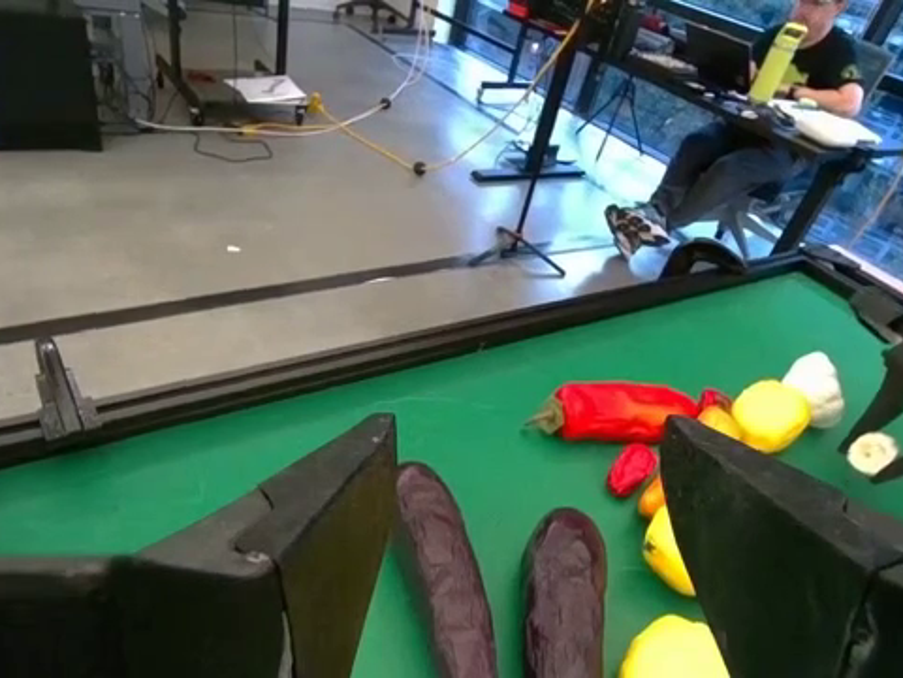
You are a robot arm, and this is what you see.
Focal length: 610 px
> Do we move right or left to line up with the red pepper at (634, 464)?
right
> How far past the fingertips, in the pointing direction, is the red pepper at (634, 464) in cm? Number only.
23.9
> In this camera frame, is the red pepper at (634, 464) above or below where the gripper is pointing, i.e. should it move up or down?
down
